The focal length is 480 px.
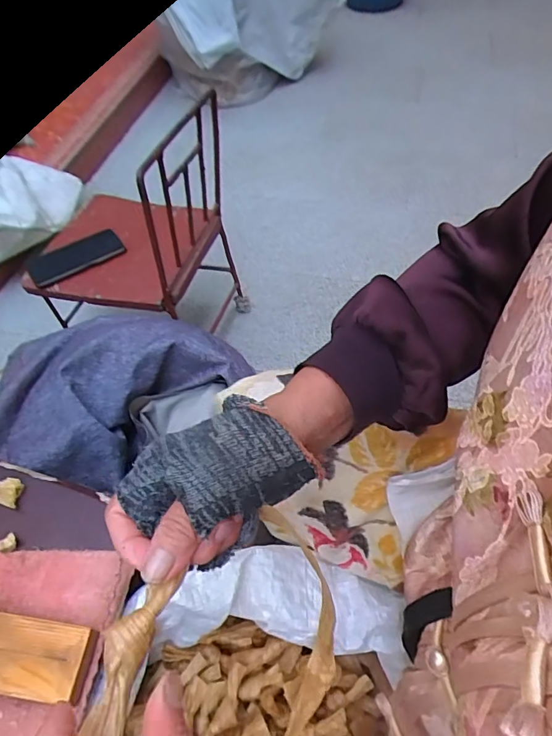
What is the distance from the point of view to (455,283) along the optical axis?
0.324m

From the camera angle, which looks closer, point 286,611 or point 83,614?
point 83,614

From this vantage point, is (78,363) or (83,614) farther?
(78,363)

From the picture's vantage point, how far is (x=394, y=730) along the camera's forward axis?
316mm

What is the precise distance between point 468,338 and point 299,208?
115.3cm

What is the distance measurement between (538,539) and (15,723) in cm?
35.4

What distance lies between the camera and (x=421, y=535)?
13.38 inches

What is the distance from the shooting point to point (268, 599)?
404 mm

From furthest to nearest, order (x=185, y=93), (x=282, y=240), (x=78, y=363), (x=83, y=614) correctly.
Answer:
(x=185, y=93)
(x=282, y=240)
(x=78, y=363)
(x=83, y=614)

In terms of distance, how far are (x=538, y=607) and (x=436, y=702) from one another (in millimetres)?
159

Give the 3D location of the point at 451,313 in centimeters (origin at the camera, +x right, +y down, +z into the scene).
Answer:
(11.6, -3.6, 31.9)

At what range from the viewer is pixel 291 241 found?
1280 mm

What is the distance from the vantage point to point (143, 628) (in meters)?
0.227

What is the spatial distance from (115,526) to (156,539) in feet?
0.095

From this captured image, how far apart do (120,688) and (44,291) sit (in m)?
0.774

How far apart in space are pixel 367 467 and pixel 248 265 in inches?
37.04

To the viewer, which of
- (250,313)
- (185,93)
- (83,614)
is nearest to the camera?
(83,614)

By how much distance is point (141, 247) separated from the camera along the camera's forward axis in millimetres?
883

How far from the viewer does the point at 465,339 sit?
0.319m

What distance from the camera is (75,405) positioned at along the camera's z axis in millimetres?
560

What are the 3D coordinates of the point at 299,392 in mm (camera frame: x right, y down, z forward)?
(14, 14, 287)

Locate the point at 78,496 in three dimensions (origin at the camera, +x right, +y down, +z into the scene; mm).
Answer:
(-170, 111, 414)
